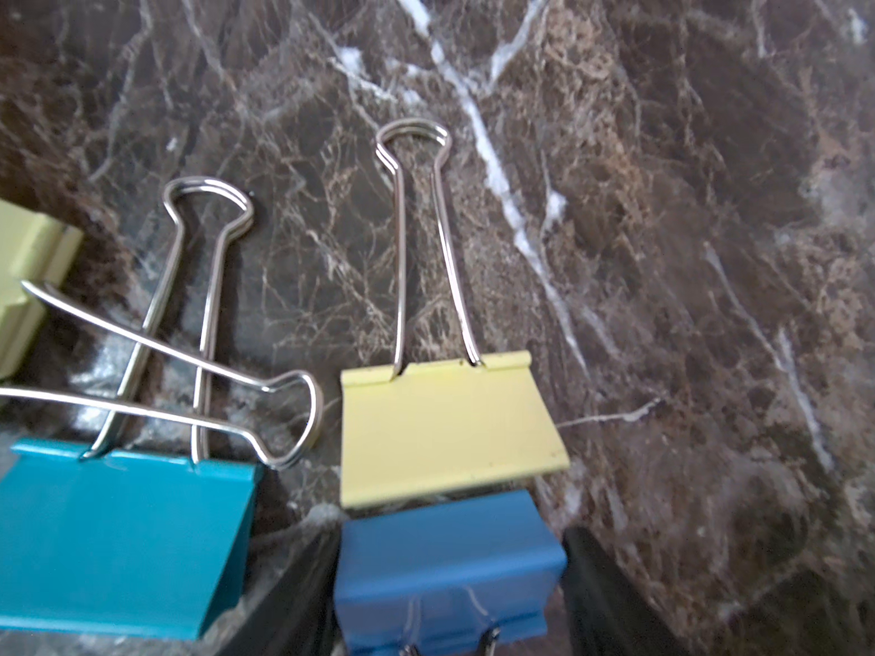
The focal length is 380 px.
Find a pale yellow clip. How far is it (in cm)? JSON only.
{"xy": [445, 430], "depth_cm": 9.1}
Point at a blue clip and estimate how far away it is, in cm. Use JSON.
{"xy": [445, 571], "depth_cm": 7.9}
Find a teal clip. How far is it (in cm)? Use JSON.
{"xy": [90, 536], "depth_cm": 7.8}
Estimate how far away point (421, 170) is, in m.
0.110
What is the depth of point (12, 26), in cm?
9.5
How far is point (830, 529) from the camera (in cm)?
12.4
